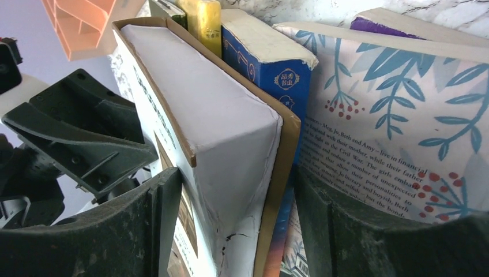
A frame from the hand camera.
In this shot, the vertical image direction of the yellow book located at <198, 14> with respect to the blue book located at <265, 56> is up.
From the blue book located at <265, 56>, the jaws are off to the left as seen in the photo.
To line up with the yellow book located at <198, 14>, the gripper should sidestep left.
